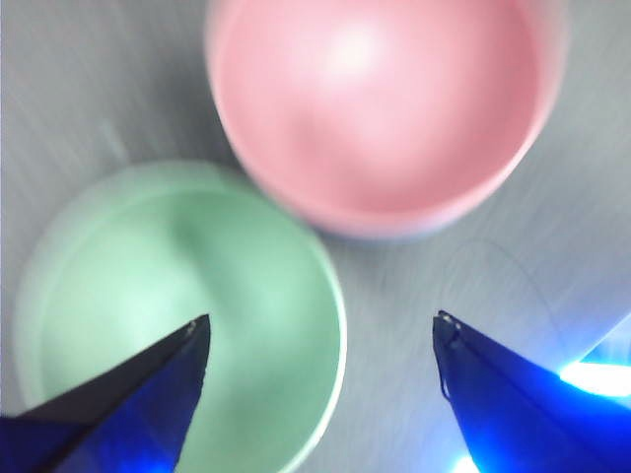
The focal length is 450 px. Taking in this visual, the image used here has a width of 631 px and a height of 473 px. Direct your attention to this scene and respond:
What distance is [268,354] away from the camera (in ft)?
0.878

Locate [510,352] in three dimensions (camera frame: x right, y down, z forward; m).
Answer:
(0.034, 0.021, 0.082)

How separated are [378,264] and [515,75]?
133 millimetres

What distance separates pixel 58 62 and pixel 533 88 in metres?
0.313

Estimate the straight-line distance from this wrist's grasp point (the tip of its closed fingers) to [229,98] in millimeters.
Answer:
120

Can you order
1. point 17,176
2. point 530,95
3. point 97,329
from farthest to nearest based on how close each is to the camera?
point 17,176 > point 97,329 > point 530,95

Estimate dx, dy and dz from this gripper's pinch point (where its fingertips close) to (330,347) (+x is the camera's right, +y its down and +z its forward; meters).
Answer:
(0.004, 0.027, 0.087)

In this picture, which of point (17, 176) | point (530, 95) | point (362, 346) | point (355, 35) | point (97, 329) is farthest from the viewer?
point (17, 176)

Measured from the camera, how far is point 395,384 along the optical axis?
0.280 m

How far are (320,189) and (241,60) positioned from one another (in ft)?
0.239

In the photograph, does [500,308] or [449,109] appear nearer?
[449,109]

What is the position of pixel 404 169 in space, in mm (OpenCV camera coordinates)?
(46, -38, 254)

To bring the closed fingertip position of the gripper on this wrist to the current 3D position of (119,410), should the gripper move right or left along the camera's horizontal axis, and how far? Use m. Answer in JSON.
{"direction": "left", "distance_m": 0.029}

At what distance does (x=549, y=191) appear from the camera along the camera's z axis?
11.63 inches

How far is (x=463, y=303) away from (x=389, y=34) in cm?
17.0

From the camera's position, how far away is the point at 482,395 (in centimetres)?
8.2

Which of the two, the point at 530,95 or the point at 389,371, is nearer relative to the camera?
the point at 530,95

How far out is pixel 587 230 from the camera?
0.956 feet

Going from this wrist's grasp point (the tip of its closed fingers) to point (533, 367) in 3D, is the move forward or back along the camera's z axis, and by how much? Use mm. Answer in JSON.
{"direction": "back", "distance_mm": 56}

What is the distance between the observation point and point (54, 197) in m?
0.308

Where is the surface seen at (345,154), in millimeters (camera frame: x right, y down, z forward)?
(13, -48, 260)

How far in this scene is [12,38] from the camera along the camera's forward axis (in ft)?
1.066

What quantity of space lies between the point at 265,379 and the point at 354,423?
0.211 ft

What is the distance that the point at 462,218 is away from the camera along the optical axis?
0.294m

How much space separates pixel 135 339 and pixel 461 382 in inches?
8.92

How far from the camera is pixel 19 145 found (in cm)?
31.4

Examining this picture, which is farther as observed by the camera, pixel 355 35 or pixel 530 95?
pixel 355 35
